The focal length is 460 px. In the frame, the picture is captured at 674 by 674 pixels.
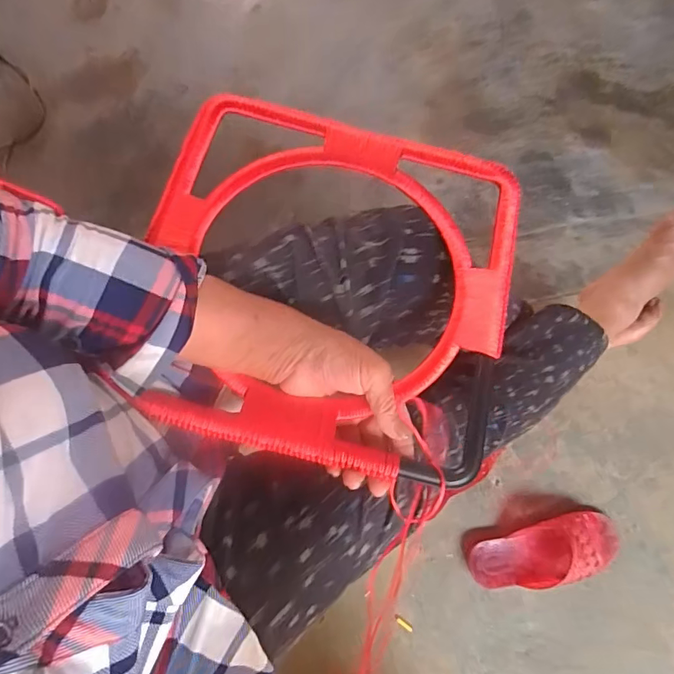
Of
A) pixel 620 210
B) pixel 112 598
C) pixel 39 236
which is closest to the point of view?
pixel 112 598

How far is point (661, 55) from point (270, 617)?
1378 millimetres

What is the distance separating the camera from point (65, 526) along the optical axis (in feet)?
0.75

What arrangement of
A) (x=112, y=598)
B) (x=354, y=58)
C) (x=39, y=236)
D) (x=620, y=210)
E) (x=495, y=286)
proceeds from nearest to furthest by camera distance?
1. (x=112, y=598)
2. (x=39, y=236)
3. (x=495, y=286)
4. (x=620, y=210)
5. (x=354, y=58)

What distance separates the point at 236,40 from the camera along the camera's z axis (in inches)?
44.24

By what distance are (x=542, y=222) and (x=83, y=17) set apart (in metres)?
1.21

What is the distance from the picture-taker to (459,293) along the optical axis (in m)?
0.43

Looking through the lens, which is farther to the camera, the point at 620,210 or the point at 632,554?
the point at 620,210

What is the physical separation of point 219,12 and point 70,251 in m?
1.05

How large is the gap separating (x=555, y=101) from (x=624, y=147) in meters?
0.18

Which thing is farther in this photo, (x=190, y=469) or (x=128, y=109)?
(x=128, y=109)

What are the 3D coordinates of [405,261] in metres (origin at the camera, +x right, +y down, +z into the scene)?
(0.066, -0.072, 0.438)

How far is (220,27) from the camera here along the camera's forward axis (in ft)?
3.62

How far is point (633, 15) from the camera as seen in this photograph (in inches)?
43.84

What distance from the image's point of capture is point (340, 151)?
0.47m

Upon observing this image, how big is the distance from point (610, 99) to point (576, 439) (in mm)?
785

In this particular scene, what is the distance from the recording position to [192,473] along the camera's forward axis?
1.072 ft

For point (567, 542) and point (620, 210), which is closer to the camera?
point (567, 542)

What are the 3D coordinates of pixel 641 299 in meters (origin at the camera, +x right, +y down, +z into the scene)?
(0.425, -0.053, 0.646)

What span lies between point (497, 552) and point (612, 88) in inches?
40.57

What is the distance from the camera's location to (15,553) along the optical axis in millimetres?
209

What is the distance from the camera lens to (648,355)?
80.7cm

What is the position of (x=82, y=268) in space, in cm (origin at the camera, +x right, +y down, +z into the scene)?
(-17.4, -4.7, 31.4)
